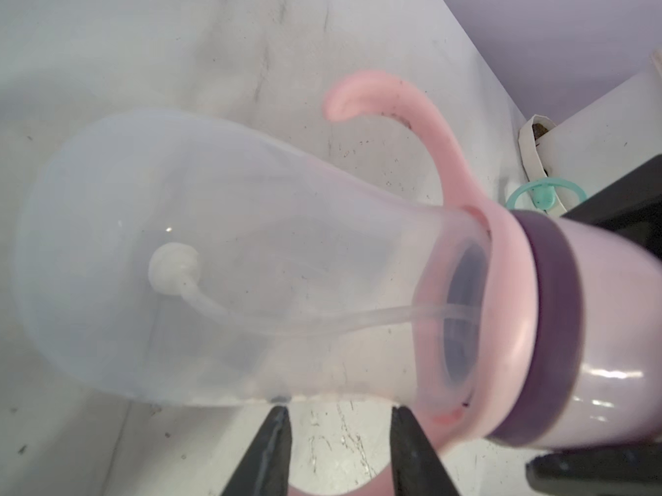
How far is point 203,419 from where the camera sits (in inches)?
5.19

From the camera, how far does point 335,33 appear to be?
0.260 meters

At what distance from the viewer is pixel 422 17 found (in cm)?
36.4

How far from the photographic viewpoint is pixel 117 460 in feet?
0.379

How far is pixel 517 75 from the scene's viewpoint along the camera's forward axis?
0.482 meters

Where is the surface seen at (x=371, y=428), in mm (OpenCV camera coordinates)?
(21, 85, 170)

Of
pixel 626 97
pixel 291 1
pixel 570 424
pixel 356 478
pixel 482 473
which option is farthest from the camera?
pixel 626 97

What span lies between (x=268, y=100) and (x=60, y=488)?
183 mm

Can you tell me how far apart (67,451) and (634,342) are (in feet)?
0.534

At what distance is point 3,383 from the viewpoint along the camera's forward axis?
107mm

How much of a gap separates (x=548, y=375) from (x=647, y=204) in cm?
7.4

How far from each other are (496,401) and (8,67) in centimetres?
19.8

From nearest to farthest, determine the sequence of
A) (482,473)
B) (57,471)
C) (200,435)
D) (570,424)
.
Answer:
1. (570,424)
2. (57,471)
3. (200,435)
4. (482,473)

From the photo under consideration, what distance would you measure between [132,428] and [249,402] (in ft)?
0.133

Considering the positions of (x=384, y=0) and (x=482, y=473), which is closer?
(x=482, y=473)

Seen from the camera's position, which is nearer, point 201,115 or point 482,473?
point 201,115

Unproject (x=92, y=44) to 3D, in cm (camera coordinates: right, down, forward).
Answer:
(-10.7, -8.6, 15.2)

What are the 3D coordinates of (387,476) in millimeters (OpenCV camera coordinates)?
(19, 70, 111)

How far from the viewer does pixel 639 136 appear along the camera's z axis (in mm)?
311

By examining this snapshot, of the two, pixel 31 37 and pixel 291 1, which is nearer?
pixel 31 37

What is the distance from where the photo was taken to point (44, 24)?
0.144 m

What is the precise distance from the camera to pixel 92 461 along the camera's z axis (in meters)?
0.112

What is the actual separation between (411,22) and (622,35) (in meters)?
0.295
